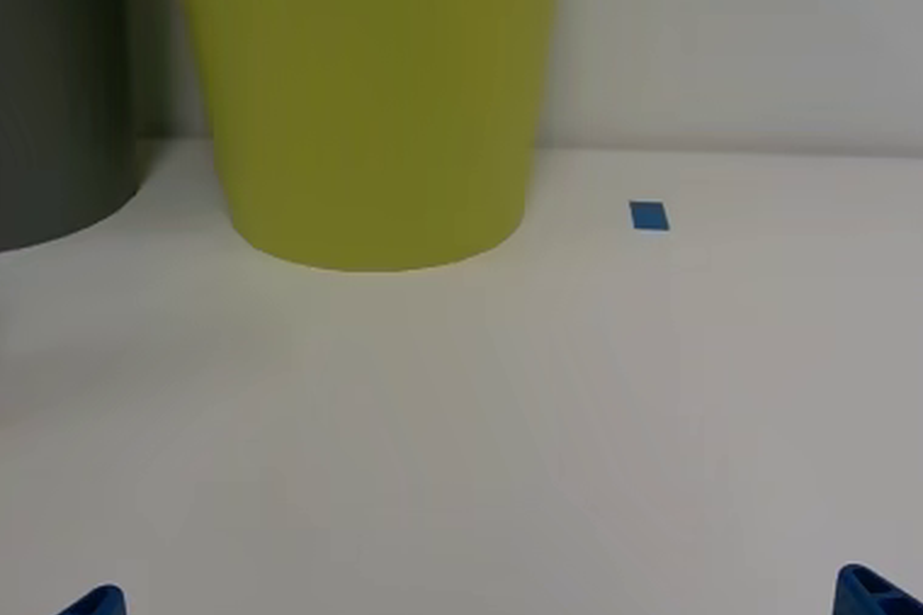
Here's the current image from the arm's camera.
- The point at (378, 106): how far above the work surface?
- 3.2 inches
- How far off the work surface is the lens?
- 8.2 inches
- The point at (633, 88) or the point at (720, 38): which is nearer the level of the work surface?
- the point at (633, 88)
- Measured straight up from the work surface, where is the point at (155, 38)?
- 2.5 inches
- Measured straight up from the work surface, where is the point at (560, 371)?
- 0.0 inches
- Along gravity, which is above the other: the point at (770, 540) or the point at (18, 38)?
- the point at (18, 38)
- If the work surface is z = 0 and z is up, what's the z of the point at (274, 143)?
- 2.4 inches
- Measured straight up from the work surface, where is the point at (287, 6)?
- 4.8 inches
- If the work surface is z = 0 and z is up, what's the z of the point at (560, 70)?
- 1.9 inches
